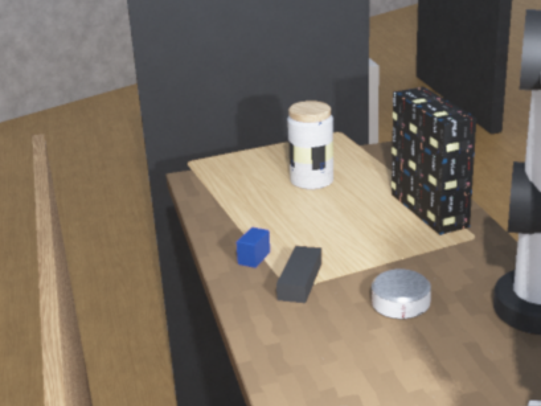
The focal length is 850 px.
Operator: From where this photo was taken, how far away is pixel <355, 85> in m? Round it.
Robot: 2.0
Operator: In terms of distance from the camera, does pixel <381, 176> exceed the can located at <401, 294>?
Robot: Yes.
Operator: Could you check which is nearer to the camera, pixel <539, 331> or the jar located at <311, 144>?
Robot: pixel <539, 331>
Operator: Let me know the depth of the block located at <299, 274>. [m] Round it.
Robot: 1.3
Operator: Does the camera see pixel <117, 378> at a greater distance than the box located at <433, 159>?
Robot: Yes.
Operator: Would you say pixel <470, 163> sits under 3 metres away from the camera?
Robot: Yes.
